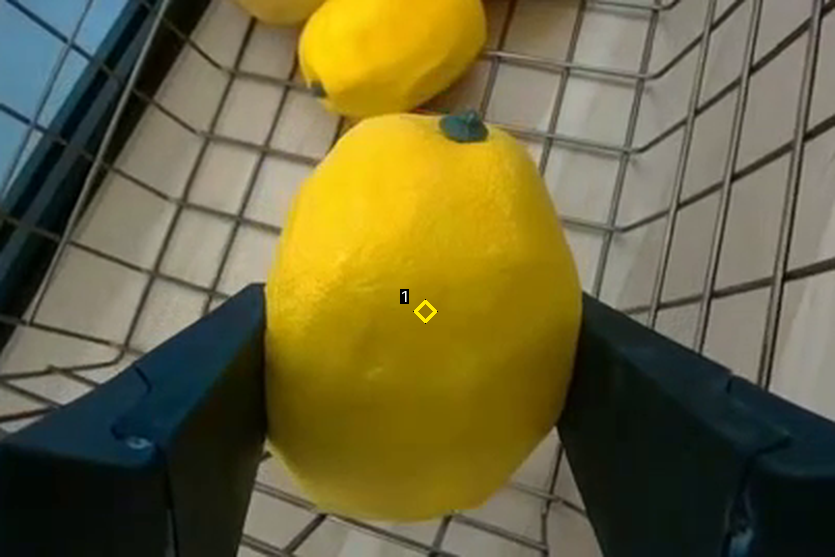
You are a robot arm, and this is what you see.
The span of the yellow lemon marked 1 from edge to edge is 4.2 cm.
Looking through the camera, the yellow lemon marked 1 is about 8.2 cm away.
